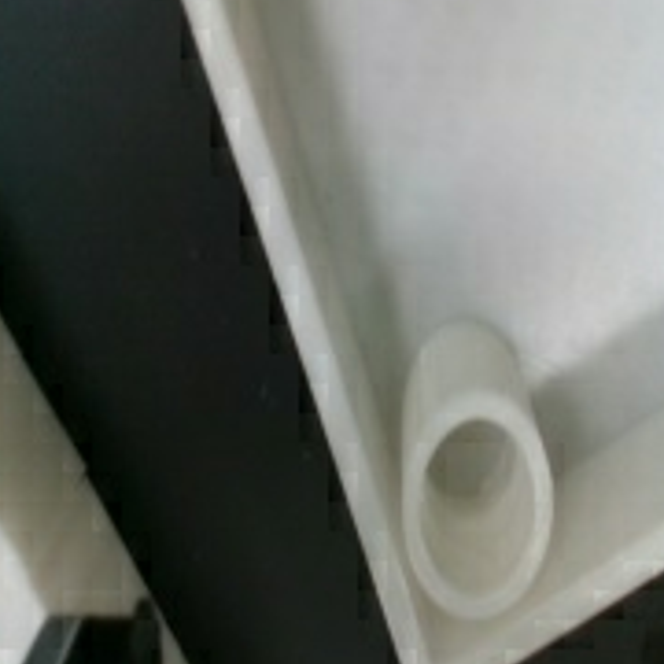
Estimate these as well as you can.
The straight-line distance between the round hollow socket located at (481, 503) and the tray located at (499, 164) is 48 mm.
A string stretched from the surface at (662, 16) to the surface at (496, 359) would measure 55 mm.
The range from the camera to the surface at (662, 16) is 126 mm.
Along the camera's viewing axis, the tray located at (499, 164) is 135 mm out.
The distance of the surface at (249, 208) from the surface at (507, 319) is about 66 mm.
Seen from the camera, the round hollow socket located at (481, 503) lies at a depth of 147 mm.
